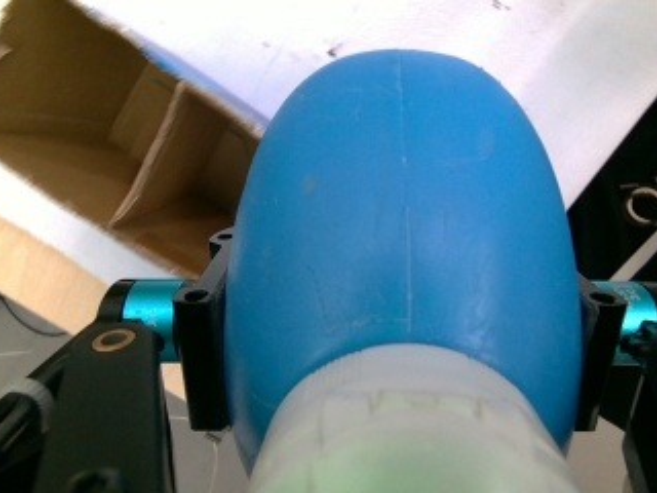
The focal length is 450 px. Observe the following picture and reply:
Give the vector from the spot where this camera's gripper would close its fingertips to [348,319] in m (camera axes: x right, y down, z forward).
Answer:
(-0.009, 0.004, -0.045)

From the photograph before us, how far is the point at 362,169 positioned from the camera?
0.076 metres

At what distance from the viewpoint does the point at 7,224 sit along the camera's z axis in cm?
46.3

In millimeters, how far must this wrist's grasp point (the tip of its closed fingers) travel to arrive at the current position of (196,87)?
180

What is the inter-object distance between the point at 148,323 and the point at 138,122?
0.370 m

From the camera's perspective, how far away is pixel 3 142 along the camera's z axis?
0.276 m

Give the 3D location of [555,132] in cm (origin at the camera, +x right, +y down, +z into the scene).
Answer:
(20.4, -10.2, 39.4)

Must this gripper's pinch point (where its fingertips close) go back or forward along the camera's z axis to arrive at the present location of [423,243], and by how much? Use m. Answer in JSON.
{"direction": "back", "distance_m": 0.043}

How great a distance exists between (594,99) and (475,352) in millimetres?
411

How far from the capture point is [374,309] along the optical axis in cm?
6.8

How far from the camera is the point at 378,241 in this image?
7.1cm

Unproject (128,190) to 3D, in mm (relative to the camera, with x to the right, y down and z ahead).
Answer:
(-146, -41, 330)

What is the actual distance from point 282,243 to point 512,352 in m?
0.041

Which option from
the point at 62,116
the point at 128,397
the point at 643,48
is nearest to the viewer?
the point at 128,397

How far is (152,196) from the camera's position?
0.289m

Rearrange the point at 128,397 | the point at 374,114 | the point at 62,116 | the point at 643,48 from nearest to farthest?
the point at 128,397
the point at 374,114
the point at 62,116
the point at 643,48

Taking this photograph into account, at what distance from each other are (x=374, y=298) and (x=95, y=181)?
0.296 metres

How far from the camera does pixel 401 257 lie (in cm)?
7.0

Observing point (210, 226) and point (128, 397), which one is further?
point (210, 226)

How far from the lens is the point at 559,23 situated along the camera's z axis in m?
0.374

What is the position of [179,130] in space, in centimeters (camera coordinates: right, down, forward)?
(-8.9, -6.9, 26.8)

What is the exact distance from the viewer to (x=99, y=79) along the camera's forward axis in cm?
35.4

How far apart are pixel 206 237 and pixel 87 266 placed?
189 mm

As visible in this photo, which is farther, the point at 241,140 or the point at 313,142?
the point at 241,140

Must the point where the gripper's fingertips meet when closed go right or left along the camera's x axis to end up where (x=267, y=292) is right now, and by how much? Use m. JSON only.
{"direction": "left", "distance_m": 0.022}

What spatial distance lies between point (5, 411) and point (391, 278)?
6.1cm

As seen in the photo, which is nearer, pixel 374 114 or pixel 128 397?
pixel 128 397
